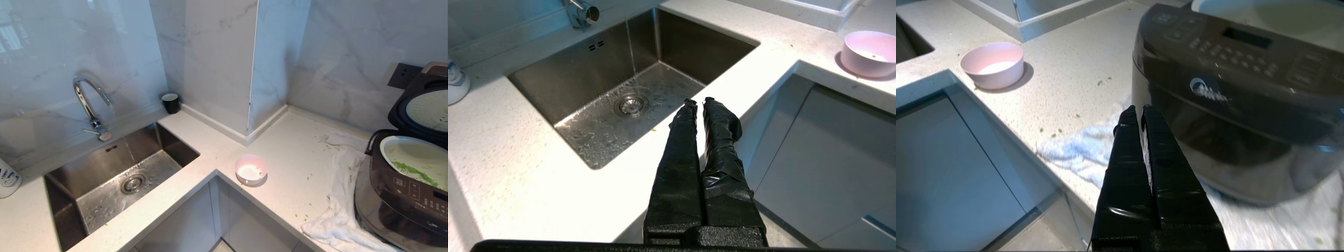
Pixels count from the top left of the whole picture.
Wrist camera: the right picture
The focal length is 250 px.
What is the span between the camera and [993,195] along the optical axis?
862 millimetres

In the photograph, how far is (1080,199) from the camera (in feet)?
1.09

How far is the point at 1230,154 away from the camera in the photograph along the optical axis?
232 millimetres

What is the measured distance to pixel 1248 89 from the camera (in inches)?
7.32

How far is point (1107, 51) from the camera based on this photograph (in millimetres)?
592

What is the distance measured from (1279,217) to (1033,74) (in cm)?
49.6

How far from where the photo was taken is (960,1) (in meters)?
0.77

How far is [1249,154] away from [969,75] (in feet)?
1.57

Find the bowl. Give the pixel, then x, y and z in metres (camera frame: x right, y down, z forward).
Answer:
(993, 64), at (-0.277, -0.134, 0.539)

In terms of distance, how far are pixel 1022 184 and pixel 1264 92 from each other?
0.94 meters

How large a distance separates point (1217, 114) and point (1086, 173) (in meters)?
0.21

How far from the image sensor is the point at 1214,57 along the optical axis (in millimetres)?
203

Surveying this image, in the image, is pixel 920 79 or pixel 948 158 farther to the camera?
pixel 948 158

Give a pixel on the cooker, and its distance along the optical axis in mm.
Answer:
(1244,101), 191 mm

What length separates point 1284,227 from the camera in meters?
0.28

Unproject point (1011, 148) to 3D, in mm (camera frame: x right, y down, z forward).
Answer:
(-279, 58, 637)

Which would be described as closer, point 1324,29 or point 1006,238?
point 1324,29

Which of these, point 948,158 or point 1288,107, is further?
point 948,158

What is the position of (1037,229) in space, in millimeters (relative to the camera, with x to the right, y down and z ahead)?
(-372, 467, 1102)
